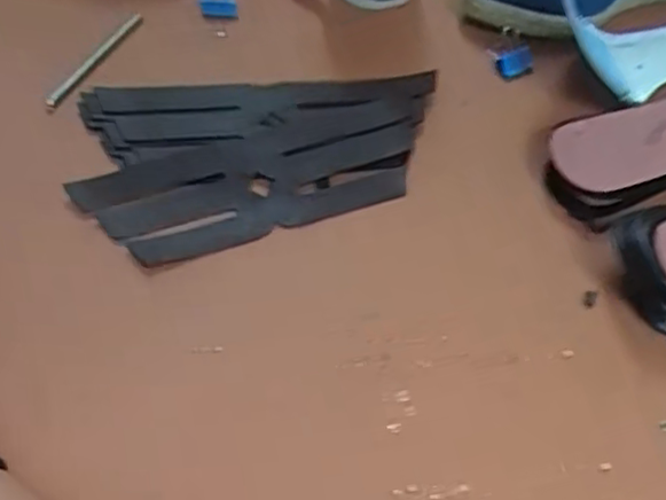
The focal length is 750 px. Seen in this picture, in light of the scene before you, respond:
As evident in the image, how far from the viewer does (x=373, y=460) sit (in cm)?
37.4

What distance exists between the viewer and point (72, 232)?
435 millimetres

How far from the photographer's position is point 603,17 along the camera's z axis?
1.761 feet

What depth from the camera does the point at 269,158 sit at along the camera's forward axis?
0.456 m

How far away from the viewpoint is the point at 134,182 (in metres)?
0.441

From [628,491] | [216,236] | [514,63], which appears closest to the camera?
[628,491]

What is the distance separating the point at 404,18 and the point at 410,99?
0.305 ft

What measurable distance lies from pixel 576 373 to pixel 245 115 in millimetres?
247

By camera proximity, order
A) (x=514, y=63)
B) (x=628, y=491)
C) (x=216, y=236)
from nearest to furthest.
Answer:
(x=628, y=491), (x=216, y=236), (x=514, y=63)

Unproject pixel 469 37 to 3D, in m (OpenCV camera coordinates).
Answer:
(0.096, -0.151, 0.539)

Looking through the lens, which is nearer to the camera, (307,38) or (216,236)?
(216,236)

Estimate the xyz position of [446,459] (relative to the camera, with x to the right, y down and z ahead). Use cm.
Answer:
(5.7, 10.4, 37.9)

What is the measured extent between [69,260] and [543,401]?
0.274 meters

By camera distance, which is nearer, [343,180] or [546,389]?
[546,389]

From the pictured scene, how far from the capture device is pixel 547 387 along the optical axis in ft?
1.329

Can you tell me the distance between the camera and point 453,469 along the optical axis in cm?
37.7

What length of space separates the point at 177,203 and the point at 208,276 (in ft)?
0.168

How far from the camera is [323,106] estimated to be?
48.2 centimetres

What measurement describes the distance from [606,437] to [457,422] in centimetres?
7.8

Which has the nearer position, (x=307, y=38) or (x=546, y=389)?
(x=546, y=389)

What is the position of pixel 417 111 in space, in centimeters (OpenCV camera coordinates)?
(5.4, -8.9, 48.6)

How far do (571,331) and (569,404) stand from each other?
1.68 inches

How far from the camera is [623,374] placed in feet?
1.355
